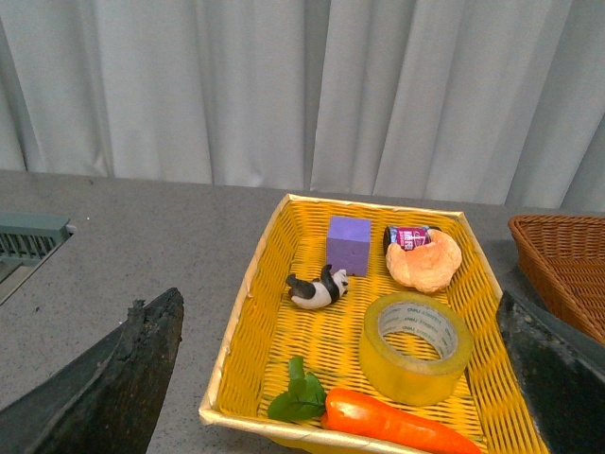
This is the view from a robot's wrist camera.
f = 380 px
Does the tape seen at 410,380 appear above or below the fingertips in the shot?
below

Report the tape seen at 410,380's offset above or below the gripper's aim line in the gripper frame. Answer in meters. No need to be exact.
down by 0.22

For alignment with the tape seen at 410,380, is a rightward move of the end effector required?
yes

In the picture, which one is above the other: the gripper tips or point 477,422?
the gripper tips

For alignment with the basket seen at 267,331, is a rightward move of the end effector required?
no

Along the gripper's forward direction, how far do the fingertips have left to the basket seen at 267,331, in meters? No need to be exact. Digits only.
0.23

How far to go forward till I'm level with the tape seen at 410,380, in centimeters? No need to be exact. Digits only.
15

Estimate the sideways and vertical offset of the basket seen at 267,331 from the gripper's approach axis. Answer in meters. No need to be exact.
left by 0.05 and down by 0.23

